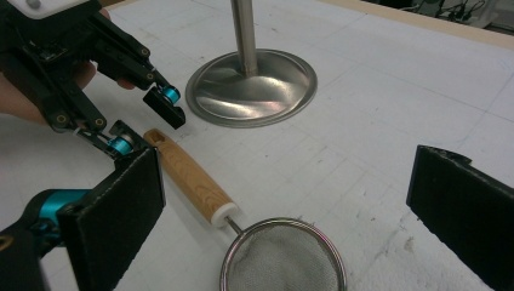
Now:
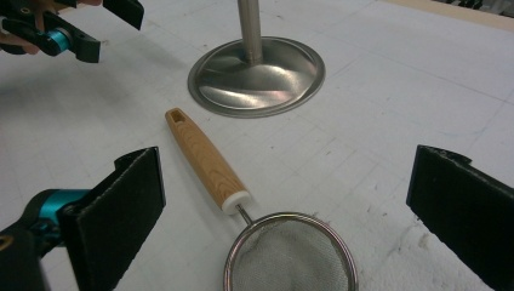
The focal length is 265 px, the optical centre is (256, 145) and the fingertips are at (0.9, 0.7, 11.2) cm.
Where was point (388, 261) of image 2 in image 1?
[376, 263]
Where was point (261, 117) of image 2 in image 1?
[256, 126]
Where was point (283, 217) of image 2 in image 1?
[275, 223]
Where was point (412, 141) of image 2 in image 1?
[399, 149]
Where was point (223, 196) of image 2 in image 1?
[211, 209]
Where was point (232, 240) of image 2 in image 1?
[223, 250]
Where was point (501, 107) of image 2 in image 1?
[482, 117]
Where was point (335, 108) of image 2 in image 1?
[326, 118]
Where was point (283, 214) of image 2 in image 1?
[275, 220]
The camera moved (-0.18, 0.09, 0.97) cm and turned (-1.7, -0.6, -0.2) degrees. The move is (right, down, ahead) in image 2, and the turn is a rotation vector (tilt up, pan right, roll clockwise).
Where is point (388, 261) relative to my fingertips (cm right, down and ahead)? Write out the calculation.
In image 1: (376, 263)
Lens distortion: small
Without the rotation = (376, 263) rotated by (1.7, 0.6, 0.2) degrees = (377, 255)
Shift in x = 377 - 388 = -11 px
Pixels from centre = 377 - 256 = 121 px
Depth = (focal length × move right - pixels from centre × move ahead) / shift = (265 × (-0.18) - 121 × 0.97) / (-11) = (-47.7 - 117.37) / (-11) = -165.07 / (-11) = 15.0 cm
Right of the camera ≈ 7.6 cm
Down from the camera ≈ 6.7 cm
From the fingertips = (right, down, depth) - fingertips = (7.6, 6.7, 15.0) - (0.9, 0.7, 11.2) = (6.7, 6.0, 3.8) cm
Between the fingers? no
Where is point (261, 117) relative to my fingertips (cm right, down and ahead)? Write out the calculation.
In image 1: (256, 126)
Lens distortion: small
Without the rotation = (256, 126) rotated by (1.7, 0.6, 0.2) degrees = (259, 118)
Shift in x = 259 - 261 = -2 px, too small to triangulate
Estimated depth ≈ 23.9 cm
Right of the camera = (x - centre x) × depth / focal length = (261 - 256) × 23.9 / 265 = 0.5 cm
Down from the camera = (y - centre y) × depth / focal length = (117 - 145) × 23.9 / 265 = -2.5 cm
From the fingertips = (right, down, depth) - fingertips = (0.5, -2.5, 23.9) - (0.9, 0.7, 11.2) = (-0.4, -3.2, 12.7) cm
Between the fingers? no
